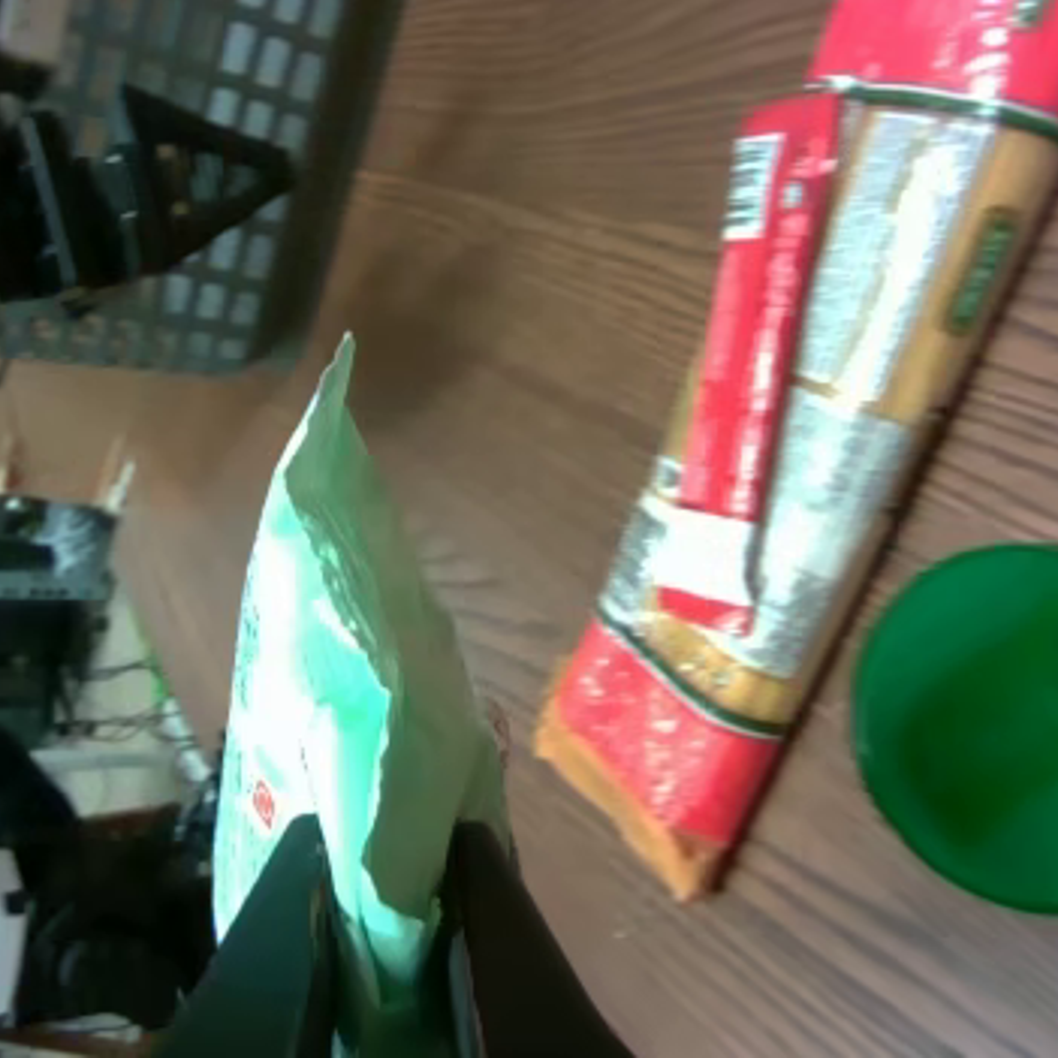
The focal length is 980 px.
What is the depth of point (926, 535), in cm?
27.8
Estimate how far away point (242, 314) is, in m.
0.610
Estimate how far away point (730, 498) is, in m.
0.290
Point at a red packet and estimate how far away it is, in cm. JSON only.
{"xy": [839, 366], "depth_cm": 27.4}
